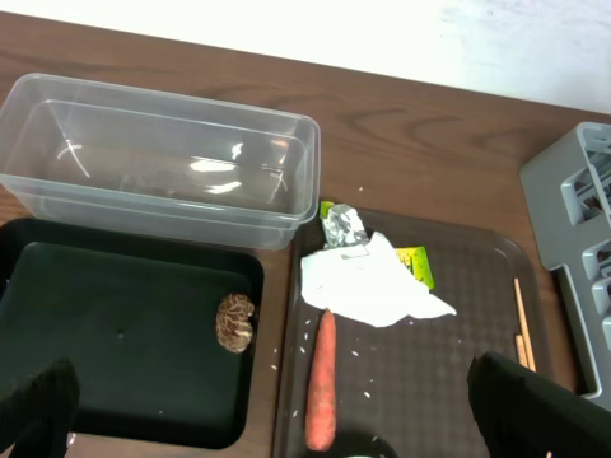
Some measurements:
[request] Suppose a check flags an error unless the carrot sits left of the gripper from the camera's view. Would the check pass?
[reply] no
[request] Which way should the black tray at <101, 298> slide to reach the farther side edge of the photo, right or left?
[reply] right
